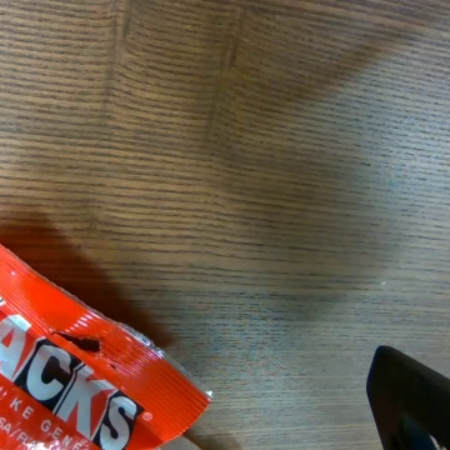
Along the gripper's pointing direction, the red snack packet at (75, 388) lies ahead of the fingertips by 2.9 centimetres.
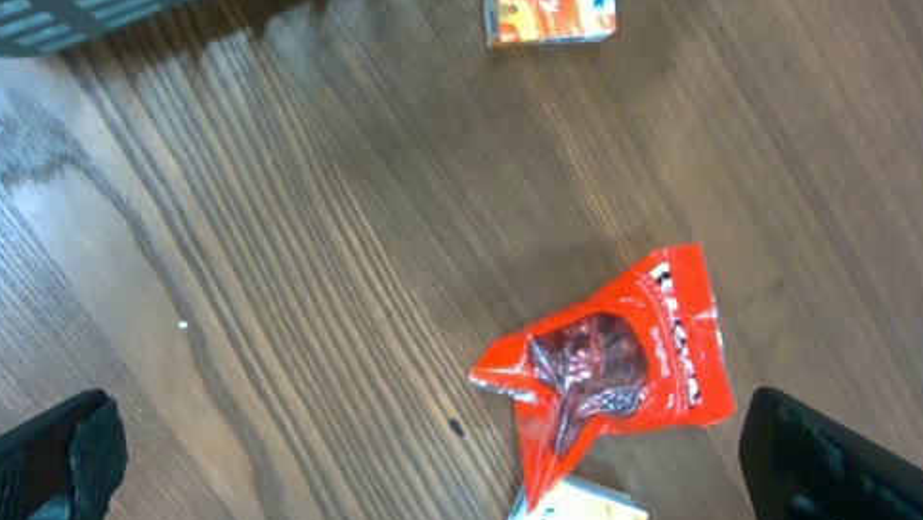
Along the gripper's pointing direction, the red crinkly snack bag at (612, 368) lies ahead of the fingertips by 19.9 centimetres.
